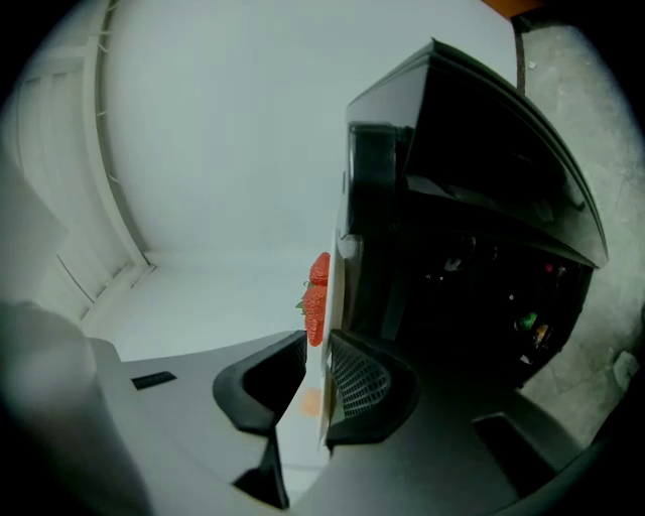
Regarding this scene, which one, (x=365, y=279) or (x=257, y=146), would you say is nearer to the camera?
(x=365, y=279)

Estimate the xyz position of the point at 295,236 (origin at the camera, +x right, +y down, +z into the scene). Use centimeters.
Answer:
(-14.1, -10.8, 80.0)

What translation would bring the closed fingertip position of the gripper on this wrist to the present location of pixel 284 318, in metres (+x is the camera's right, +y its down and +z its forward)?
(-0.187, 0.271, 0.639)

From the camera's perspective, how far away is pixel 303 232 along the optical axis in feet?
2.569

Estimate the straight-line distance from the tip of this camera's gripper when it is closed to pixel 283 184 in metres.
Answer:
0.676

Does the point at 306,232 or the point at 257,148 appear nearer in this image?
the point at 257,148

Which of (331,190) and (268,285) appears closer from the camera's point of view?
(331,190)

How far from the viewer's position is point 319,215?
0.720 metres

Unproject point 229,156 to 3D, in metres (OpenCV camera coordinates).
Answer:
(-0.425, -0.458, 0.561)

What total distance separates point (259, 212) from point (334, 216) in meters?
0.378

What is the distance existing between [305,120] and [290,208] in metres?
0.387

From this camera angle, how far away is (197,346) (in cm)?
57.5

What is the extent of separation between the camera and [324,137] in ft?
1.682

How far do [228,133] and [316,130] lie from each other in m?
0.394

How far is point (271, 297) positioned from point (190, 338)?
19.95 inches

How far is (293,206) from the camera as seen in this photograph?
2.300 feet

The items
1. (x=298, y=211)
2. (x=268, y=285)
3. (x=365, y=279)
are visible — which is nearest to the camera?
(x=365, y=279)

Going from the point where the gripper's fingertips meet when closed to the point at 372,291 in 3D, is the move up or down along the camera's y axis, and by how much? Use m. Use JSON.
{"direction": "up", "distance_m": 0.029}

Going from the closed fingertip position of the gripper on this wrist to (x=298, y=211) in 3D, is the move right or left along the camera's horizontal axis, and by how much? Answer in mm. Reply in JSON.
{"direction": "left", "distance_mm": 106}

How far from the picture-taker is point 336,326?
110 millimetres

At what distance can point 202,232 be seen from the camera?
816 mm

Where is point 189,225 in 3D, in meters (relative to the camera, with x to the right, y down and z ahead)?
(-0.850, -0.201, 0.790)

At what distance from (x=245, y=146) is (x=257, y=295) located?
777 millimetres

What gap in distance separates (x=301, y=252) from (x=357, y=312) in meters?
0.769

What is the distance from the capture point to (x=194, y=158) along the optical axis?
1.814ft

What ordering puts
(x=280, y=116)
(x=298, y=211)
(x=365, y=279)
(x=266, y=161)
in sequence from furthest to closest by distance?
1. (x=298, y=211)
2. (x=266, y=161)
3. (x=280, y=116)
4. (x=365, y=279)

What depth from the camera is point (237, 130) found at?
49.1 cm
